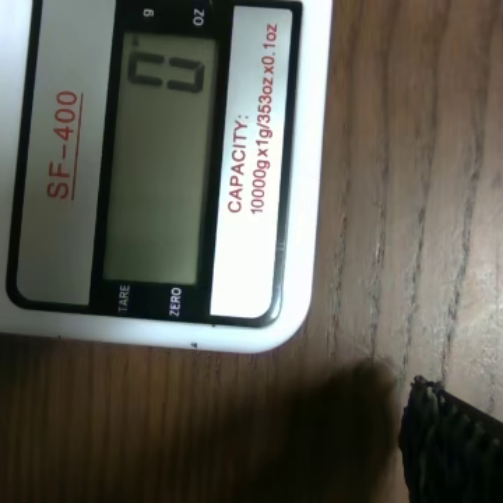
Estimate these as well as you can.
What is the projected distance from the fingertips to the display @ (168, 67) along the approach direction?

31 mm

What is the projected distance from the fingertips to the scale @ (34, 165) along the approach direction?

21 mm

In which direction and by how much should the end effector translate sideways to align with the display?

Left by 5 mm

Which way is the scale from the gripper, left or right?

Left

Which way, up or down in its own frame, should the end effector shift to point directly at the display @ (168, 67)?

Up

